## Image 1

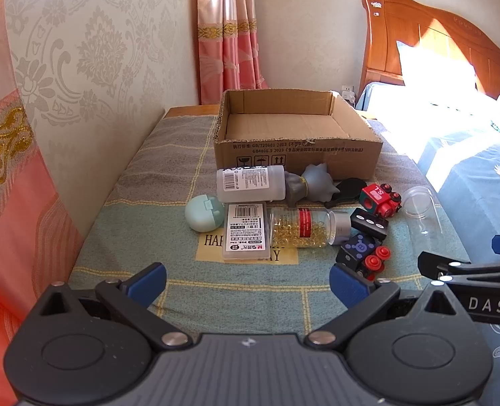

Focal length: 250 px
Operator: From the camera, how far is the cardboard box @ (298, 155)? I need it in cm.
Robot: around 35 centimeters
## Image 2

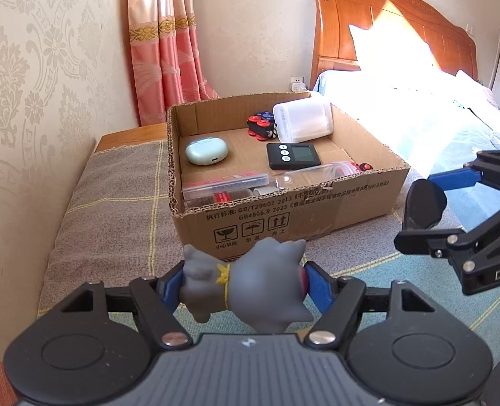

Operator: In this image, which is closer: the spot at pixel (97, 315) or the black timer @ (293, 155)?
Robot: the spot at pixel (97, 315)
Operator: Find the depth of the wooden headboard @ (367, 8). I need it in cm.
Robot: around 103 centimeters
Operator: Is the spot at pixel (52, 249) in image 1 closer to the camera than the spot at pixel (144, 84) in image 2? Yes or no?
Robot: yes
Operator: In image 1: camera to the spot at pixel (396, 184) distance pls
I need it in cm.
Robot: around 38 centimeters
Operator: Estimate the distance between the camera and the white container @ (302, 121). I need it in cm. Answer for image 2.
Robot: around 35 centimeters
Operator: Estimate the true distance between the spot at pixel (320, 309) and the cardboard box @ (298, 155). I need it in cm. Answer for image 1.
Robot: around 21 centimeters
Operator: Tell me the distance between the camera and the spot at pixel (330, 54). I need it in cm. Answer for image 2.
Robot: around 118 centimeters
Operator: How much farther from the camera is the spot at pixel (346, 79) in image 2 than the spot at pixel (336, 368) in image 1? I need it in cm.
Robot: 105 centimeters
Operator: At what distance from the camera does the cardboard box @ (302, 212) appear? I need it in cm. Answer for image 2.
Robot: around 23 centimeters
